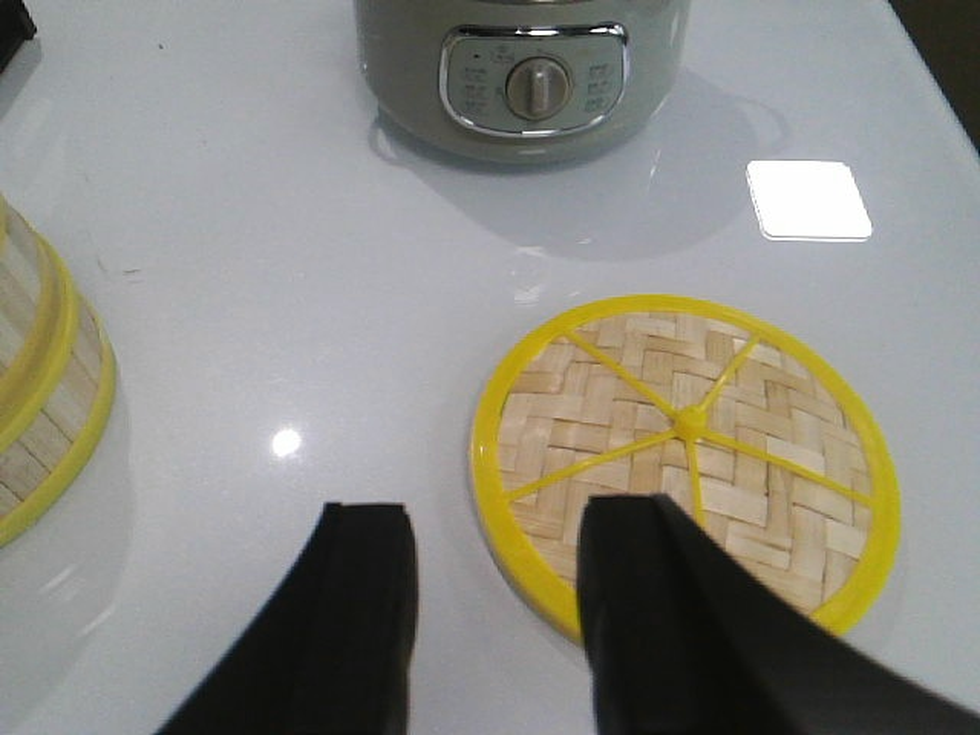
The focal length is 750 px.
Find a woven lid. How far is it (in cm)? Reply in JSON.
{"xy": [685, 398], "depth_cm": 39.8}
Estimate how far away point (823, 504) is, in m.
0.372
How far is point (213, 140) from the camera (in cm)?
57.7
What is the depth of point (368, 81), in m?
0.555
